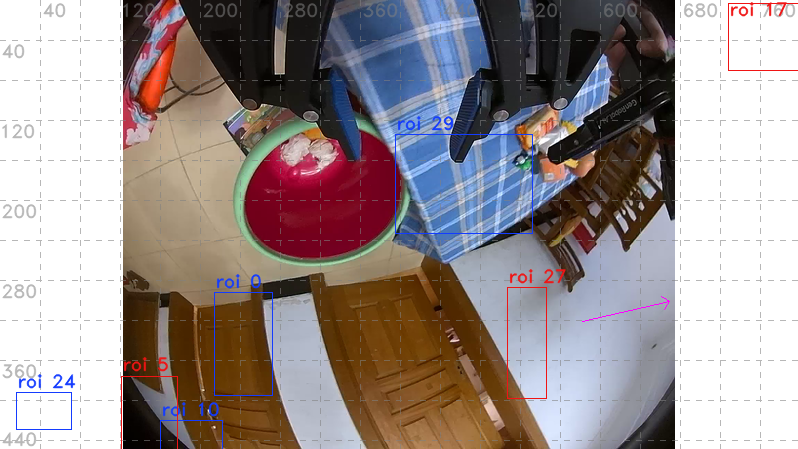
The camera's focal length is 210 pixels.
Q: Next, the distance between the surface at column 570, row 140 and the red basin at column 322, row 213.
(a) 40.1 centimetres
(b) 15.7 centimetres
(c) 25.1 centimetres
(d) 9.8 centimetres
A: a
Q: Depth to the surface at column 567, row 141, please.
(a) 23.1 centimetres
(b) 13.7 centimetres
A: b
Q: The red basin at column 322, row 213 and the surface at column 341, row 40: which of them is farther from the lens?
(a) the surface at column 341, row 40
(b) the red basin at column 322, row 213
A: b
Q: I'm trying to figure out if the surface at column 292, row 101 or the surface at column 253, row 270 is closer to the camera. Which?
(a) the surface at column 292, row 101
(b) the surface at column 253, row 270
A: a
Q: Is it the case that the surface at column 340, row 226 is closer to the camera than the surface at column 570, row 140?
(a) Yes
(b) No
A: b
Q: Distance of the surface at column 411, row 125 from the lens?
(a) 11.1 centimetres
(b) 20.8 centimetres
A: b
